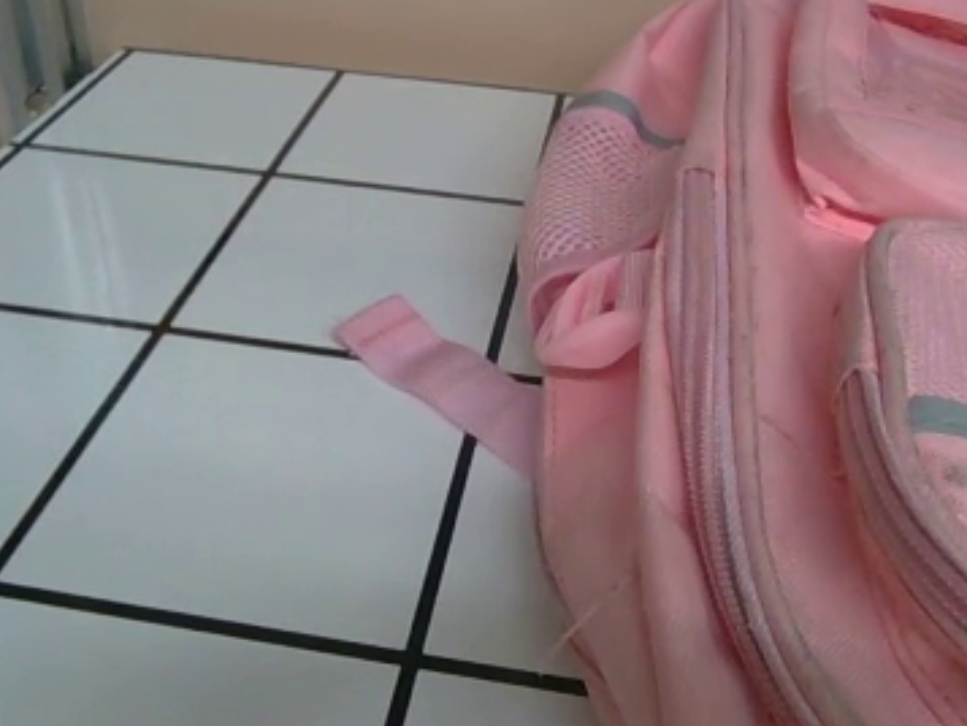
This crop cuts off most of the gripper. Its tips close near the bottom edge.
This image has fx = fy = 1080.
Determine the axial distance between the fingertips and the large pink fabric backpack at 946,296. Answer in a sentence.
The forward distance from the fingertips along the gripper's pointing direction to the large pink fabric backpack at 946,296 is 12.9 centimetres.
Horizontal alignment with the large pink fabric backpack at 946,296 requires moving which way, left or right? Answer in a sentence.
The lateral correction needed for the large pink fabric backpack at 946,296 is to the right.
